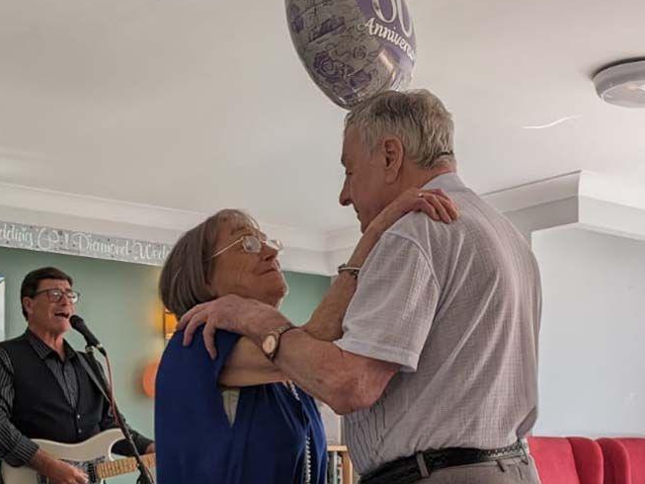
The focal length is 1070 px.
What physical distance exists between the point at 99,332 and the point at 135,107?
2.60 meters

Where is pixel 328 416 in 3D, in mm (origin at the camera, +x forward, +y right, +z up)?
(7872, 44, -1282)

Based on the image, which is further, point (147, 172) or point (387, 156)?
point (147, 172)

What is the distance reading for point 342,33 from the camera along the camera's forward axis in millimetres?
2665

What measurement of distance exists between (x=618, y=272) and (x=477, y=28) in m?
3.77

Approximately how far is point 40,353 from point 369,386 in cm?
292

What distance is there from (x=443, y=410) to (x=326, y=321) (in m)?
0.22

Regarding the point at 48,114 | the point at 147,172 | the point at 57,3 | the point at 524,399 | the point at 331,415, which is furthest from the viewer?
the point at 331,415

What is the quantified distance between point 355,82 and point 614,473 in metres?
4.61

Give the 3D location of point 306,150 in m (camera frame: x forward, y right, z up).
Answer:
(5.82, -0.09, 0.50)

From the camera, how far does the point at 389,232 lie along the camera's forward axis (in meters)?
1.62

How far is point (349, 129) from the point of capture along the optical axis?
5.92 ft

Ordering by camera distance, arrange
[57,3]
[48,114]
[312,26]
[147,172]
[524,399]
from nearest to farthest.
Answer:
[524,399] → [312,26] → [57,3] → [48,114] → [147,172]

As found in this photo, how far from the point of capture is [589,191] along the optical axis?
6454 millimetres

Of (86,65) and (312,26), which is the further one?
(86,65)

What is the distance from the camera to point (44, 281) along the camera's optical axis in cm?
436

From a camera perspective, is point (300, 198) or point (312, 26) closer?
point (312, 26)

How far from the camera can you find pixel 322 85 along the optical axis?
2683 mm

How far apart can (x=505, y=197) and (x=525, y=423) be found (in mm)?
5180

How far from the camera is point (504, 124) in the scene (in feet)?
17.5

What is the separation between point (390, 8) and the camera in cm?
282

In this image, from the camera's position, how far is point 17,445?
13.1 feet

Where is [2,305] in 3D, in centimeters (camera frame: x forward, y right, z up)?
(679, -203, -40)
